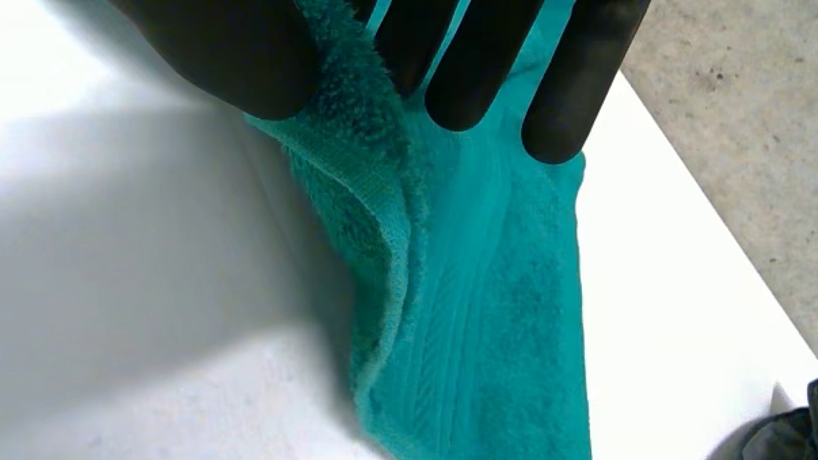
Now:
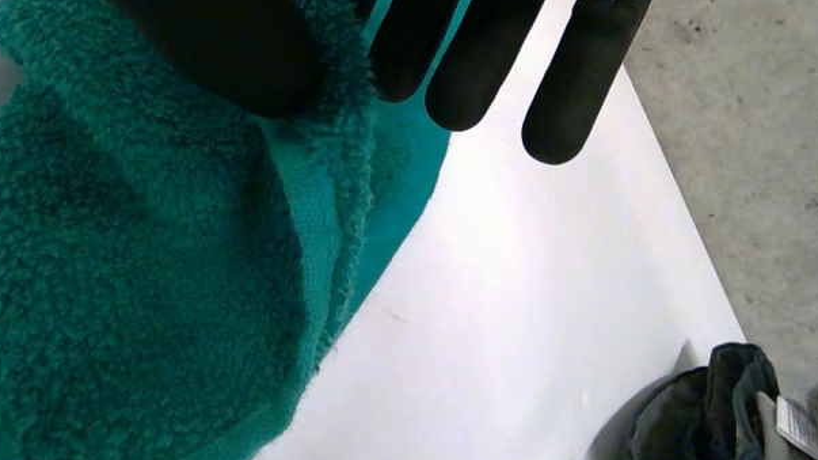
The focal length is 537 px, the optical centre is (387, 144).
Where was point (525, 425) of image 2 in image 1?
[623, 444]
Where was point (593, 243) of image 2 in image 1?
[657, 275]
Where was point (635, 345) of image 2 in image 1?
[721, 380]
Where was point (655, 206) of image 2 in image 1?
[712, 249]
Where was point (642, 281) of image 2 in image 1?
[714, 318]
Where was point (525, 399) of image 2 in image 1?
[618, 418]
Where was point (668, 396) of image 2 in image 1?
[770, 433]
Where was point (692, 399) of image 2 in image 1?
[798, 439]
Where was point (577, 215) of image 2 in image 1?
[635, 247]
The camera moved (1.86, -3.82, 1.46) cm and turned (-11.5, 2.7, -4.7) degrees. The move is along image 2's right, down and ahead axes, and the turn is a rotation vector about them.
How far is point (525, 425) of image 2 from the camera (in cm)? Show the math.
Same point in image 1: (623, 444)
Lens distortion: small
Corrected for the turn = (623, 444) rotated by (11.5, -2.7, 4.7) degrees = (556, 326)
Disparity in y = 326 − 425 = -99 px
Pixels from centre = 326 − 144 = 182 px
Depth = (focal length × move down − pixels from centre × move ahead) / disparity = (537 × (-3.82) − 182 × 1.46) / (-99) = (-2051.34 − 265.72) / (-99) = -2317.06 / (-99) = 23.4 cm
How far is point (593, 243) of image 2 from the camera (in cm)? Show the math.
Same point in image 1: (657, 275)
Lens distortion: small
Corrected for the turn = (657, 275) rotated by (11.5, -2.7, 4.7) degrees = (612, 183)
Disparity in y = 183 − 243 = -60 px
Pixels from centre = 183 − 144 = 39 px
Depth = (focal length × move down − pixels from centre × move ahead) / disparity = (537 × (-3.82) − 39 × 1.46) / (-60) = (-2051.34 − 56.94) / (-60) = -2108.28 / (-60) = 35.1 cm
